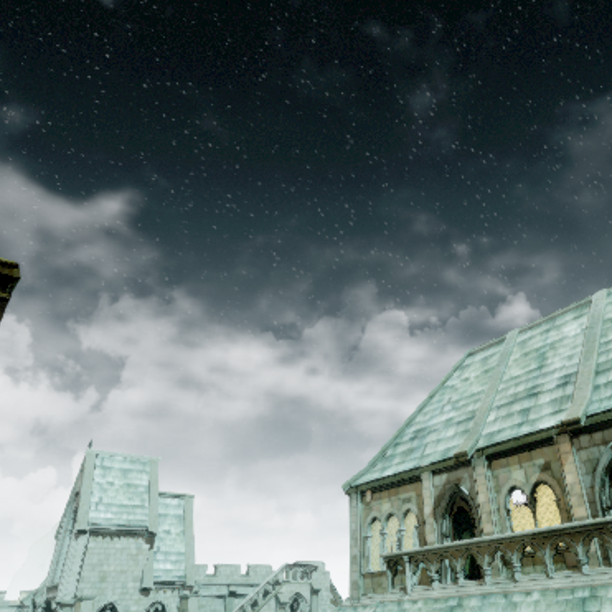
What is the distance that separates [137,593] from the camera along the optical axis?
136 feet

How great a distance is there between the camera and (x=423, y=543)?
19749mm

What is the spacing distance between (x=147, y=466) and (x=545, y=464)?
3649 centimetres

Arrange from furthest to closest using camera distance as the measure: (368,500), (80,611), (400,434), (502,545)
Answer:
(80,611) → (400,434) → (368,500) → (502,545)

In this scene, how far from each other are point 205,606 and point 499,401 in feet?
118

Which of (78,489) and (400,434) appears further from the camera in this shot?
(78,489)

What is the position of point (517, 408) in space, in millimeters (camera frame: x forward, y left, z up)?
(18520, -7660, -3628)

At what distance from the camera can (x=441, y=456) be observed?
65.8 ft

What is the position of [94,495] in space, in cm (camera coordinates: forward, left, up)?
(4252, 1442, -1313)

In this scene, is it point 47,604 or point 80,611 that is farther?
point 47,604

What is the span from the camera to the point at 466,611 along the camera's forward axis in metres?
14.4

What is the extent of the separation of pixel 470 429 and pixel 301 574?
34669 millimetres

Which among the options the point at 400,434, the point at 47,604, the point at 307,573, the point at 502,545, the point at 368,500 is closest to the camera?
the point at 502,545

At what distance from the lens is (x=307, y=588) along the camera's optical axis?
159 feet

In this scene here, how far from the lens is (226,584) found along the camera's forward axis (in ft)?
156

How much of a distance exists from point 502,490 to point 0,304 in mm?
18224

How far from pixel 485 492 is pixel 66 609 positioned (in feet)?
105

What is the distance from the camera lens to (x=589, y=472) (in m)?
14.9

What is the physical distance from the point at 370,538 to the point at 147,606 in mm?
25513

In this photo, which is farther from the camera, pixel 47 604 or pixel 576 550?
pixel 47 604

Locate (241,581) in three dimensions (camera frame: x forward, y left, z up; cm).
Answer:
(5219, 502, -2419)

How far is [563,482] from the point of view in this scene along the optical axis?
51.2ft

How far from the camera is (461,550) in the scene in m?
15.5
